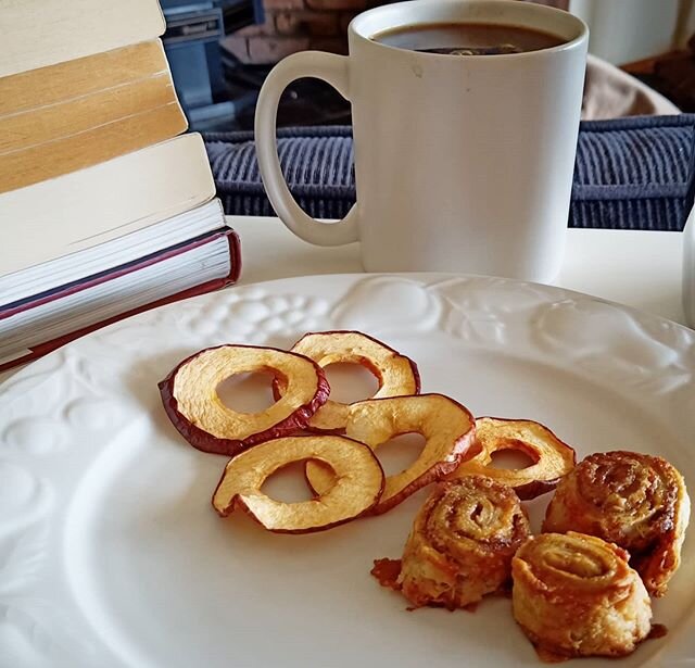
The real-world length of the dried apple slice with red skin at <304, 513> comes to approximately 0.051 m.
The photo places the dried apple slice with red skin at <304, 513> at a depth of 0.420 m.
Width-wise, the mug handle at <269, 145> comes in at 0.041 m.
In this image, the depth of the golden browned pastry at <627, 509> is roughly 0.399 m.
A ruler laid along the mug handle at <269, 145> would read about 0.071 m.
A gripper closing on the golden browned pastry at <627, 509> needs an opening of about 0.038 m.
